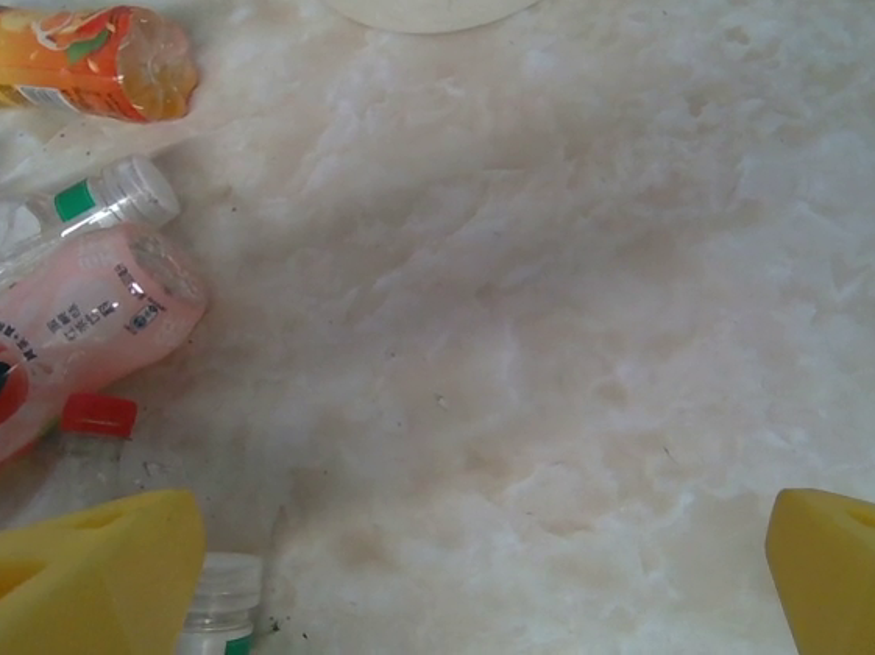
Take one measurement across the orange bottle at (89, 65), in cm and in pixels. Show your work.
Actual size: about 5.6 cm
Endpoints: (89, 115), (91, 12)
Size in the image = sqrt((91 - 89)^2 + (115 - 12)^2) = 103 px
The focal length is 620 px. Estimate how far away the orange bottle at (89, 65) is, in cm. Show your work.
Distance from the camera = focal length * actual size / size in the image = 620 * 5.6 / 103 = 33.7 cm
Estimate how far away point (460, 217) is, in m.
0.325
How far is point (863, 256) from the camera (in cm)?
28.5
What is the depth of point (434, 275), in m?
0.318
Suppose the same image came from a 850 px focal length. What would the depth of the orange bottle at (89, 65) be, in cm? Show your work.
Distance from the camera = focal length * actual size / size in the image = 850 * 5.6 / 103 = 46.2 cm
